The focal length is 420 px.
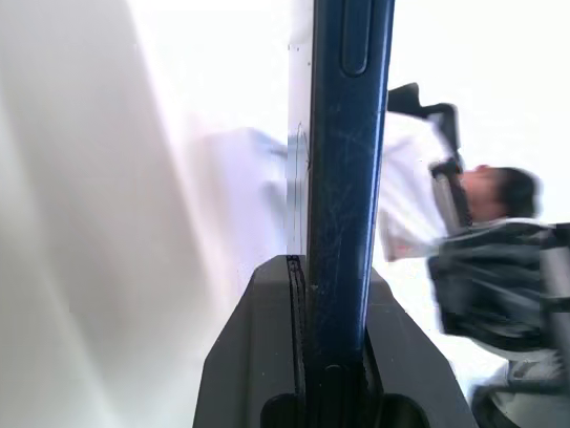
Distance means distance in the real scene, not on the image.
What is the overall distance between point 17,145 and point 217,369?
0.491 feet

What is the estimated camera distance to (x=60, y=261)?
167 millimetres

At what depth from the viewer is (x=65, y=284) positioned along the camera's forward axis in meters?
0.167

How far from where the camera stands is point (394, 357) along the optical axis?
0.062 metres

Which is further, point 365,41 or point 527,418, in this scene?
point 527,418

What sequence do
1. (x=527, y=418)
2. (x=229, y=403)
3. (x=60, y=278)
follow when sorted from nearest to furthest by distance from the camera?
1. (x=229, y=403)
2. (x=60, y=278)
3. (x=527, y=418)

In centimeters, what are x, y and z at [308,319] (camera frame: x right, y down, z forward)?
(0.3, 1.6, 6.2)

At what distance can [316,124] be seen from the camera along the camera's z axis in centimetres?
6.0

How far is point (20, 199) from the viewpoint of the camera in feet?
0.517

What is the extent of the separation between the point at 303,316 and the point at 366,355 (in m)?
0.012

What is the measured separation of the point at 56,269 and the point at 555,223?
0.206 m

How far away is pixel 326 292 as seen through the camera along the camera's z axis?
6.1cm

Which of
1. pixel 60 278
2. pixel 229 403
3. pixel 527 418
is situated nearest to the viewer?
pixel 229 403

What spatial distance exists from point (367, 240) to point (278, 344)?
0.069 feet

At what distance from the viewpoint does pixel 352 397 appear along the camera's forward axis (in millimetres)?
63

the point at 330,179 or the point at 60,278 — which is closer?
the point at 330,179

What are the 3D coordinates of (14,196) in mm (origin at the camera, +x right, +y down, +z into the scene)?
(-105, -7, 156)

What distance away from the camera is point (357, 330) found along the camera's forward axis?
2.45 inches

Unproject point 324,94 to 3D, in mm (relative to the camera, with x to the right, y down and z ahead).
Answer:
(6, -17, 60)

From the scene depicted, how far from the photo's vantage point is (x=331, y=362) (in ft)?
0.205
